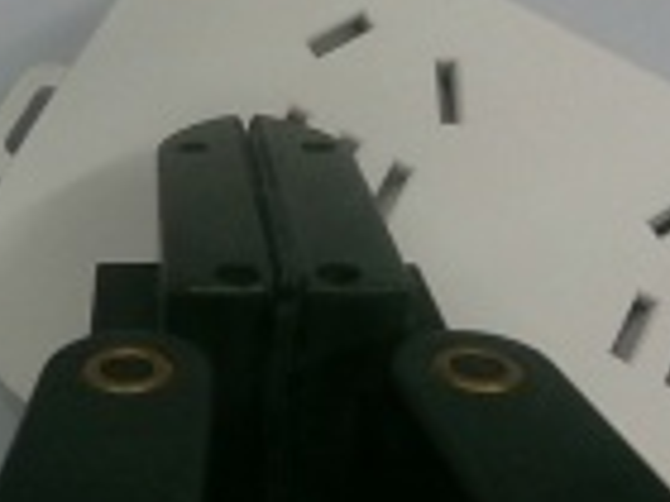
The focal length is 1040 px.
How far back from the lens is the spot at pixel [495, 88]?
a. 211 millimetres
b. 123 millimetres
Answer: b. 123 millimetres
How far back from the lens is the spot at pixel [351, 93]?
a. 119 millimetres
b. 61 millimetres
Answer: a. 119 millimetres
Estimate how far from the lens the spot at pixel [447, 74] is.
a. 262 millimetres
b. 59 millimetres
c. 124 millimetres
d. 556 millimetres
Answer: c. 124 millimetres
